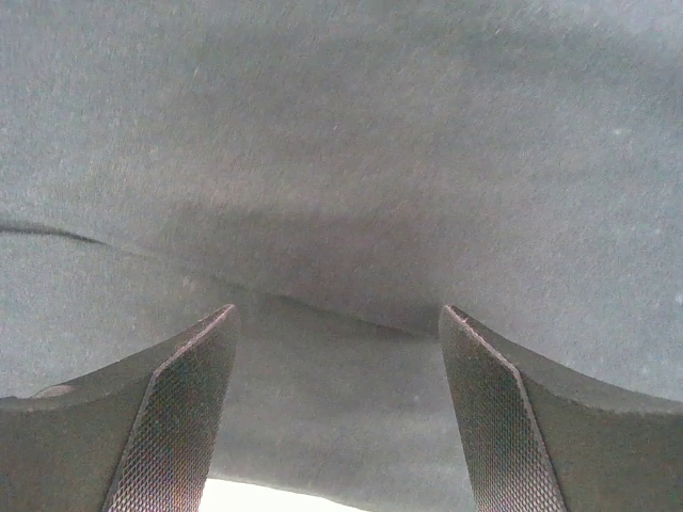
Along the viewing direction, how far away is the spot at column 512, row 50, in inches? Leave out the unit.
5.0
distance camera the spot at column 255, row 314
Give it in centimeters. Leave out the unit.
16.6
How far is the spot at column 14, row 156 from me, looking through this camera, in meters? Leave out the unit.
0.143
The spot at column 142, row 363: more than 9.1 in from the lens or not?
no
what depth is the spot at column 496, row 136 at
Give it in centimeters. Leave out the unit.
13.8
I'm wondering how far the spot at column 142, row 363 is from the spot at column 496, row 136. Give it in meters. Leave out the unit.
0.123
